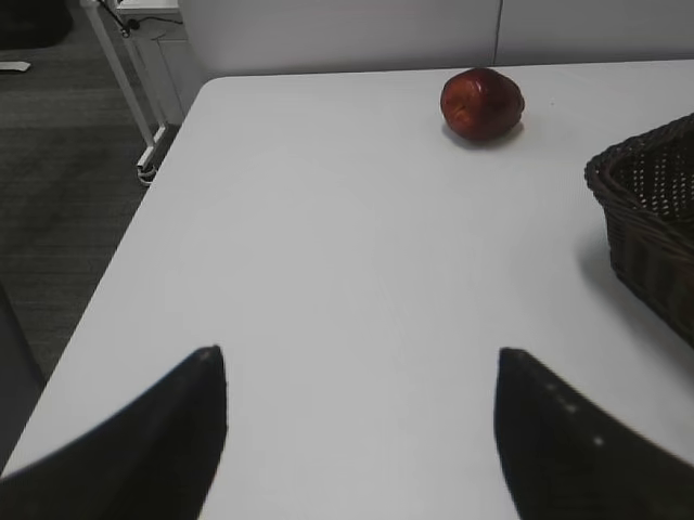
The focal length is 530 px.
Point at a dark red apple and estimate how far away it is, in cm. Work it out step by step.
Position in the image: (482, 105)
Opposite edges: (468, 71), (496, 139)
Apparent size = √((496 − 468)² + (139 − 71)²) = 74 px
Real size ≈ 7.6 cm
Distance from the camera = focal length × real size / apparent size = 530 × 7.6 / 74 = 54.4 cm
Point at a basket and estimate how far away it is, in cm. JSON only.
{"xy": [651, 216], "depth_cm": 35.4}
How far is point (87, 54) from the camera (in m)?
2.32
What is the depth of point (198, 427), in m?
0.10
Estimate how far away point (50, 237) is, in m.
1.55
